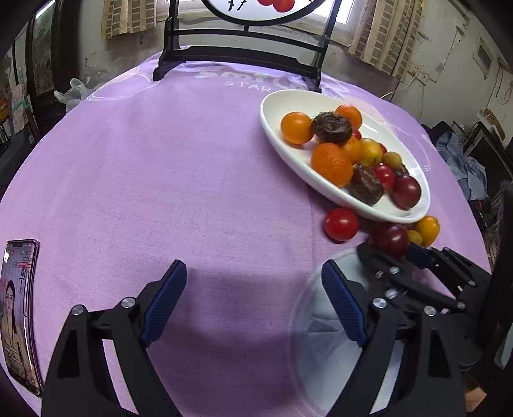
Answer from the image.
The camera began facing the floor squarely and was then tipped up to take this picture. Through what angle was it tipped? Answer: 35 degrees
